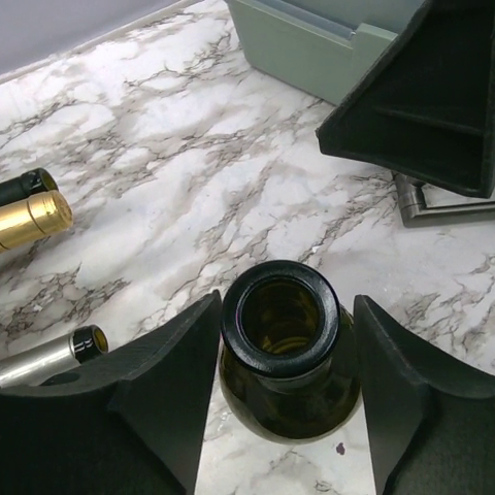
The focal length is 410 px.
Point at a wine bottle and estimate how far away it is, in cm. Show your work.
Position in the image: (11, 226)
Endpoints: (9, 204), (24, 244)
Apparent size = sqrt((24 - 9)**2 + (244 - 204)**2) = 43 px
True size ~ 2.7 cm
Depth = focal length * true size / apparent size = 410 * 2.7 / 43 = 25.7 cm
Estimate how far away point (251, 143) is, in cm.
46.4
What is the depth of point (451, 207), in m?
0.405
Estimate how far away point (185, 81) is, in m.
0.499
